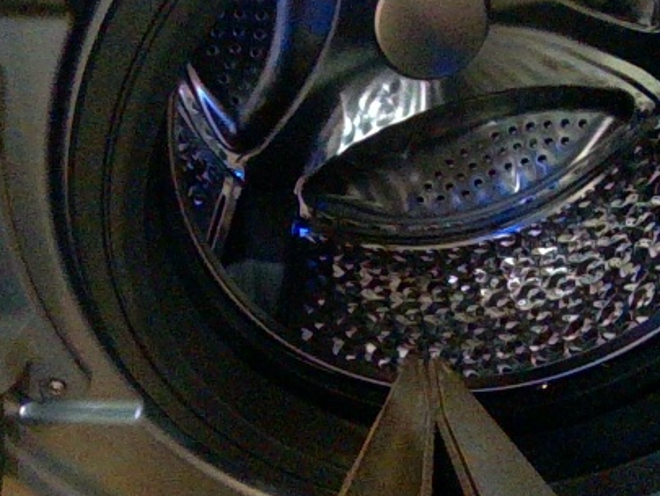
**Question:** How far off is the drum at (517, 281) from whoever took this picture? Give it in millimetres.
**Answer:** 673 mm.

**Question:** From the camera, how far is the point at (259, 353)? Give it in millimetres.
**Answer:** 368 mm.

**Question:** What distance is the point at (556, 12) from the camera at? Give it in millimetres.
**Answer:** 642 mm.

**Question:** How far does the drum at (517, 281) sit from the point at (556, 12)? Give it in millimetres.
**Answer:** 273 mm.

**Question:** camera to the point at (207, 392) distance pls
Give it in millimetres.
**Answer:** 298 mm.

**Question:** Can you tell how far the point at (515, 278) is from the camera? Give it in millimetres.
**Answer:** 676 mm.

